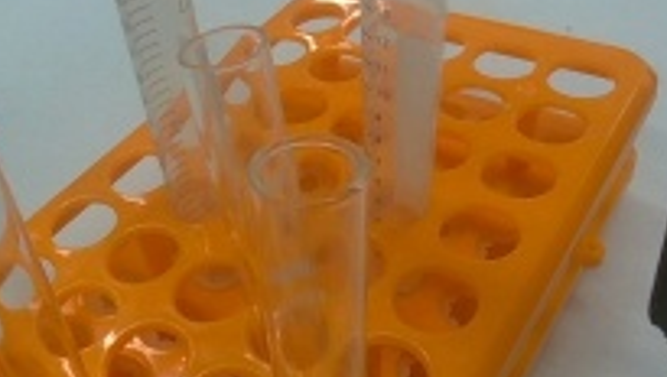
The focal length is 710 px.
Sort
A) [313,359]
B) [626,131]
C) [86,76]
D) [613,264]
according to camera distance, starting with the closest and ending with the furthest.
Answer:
[313,359]
[626,131]
[613,264]
[86,76]

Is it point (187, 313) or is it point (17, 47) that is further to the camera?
point (17, 47)

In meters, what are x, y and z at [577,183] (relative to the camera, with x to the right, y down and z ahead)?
(0.058, -0.001, 0.177)

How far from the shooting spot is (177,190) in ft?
0.573

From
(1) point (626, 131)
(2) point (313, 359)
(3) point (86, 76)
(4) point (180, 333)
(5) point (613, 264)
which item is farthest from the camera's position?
(3) point (86, 76)

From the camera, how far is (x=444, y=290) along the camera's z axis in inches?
6.32

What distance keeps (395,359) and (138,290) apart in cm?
6.1

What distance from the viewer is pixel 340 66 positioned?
22.9 cm

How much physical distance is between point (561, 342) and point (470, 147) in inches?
2.41

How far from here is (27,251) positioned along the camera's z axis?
10.9 centimetres

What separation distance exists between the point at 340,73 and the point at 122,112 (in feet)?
0.388

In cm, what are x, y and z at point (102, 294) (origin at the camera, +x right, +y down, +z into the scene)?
(-5.5, 2.5, 16.3)

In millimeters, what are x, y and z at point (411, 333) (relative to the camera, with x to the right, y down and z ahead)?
(16, 30, 148)

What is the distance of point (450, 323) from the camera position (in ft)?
0.519

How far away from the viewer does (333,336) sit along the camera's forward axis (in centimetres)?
10.6

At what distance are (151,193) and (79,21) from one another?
0.716 feet

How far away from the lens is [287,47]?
242mm

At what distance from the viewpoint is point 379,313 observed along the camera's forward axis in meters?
0.153

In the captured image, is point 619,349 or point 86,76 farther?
point 86,76

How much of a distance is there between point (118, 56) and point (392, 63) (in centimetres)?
22.9

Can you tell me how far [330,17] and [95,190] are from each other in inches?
4.41

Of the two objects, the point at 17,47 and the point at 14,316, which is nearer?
the point at 14,316

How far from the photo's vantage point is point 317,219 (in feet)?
0.304
